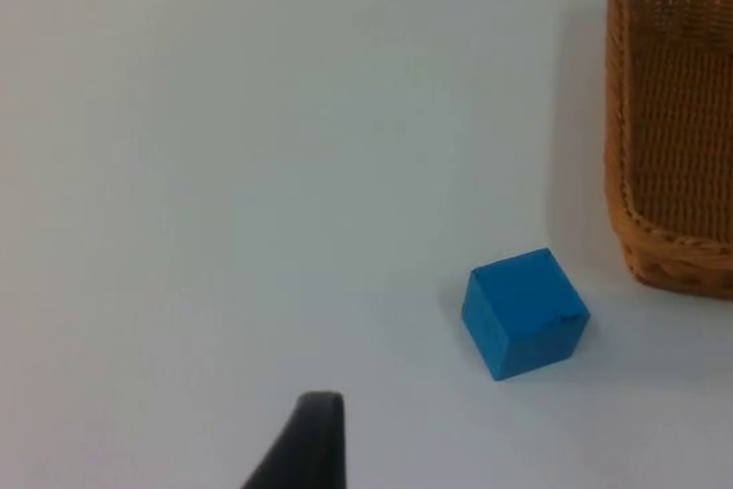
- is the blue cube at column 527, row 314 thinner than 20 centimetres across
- Yes
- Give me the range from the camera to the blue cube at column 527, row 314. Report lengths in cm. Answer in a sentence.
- Measured from the camera, the blue cube at column 527, row 314 is 44.3 centimetres away.
